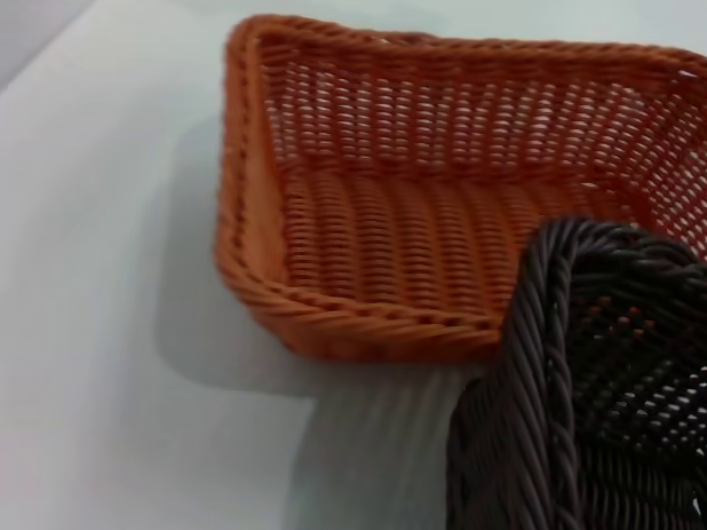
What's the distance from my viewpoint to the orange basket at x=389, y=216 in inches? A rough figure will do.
19 in.

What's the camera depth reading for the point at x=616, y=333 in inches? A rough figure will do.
14 in.

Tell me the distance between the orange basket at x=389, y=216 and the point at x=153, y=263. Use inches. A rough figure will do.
6 in.

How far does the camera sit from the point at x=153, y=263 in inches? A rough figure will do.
17 in.

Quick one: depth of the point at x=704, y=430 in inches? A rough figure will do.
14 in.

